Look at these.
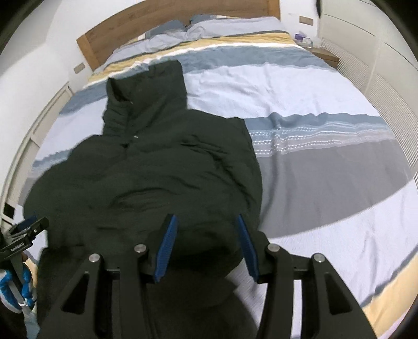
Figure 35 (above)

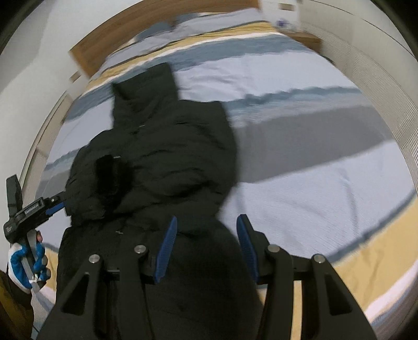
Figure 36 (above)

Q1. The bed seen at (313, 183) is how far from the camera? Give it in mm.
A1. 271 millimeters

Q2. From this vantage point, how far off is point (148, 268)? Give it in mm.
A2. 67 millimeters

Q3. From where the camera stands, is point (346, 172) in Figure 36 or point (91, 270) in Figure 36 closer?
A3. point (91, 270) in Figure 36

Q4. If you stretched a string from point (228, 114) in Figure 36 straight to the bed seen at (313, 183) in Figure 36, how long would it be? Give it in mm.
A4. 269 millimeters

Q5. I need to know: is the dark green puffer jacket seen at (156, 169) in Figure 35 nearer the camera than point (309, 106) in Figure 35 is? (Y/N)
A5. Y

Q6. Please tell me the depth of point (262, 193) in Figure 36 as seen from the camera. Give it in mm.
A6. 288 millimeters

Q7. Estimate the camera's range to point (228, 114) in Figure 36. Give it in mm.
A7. 405 millimeters

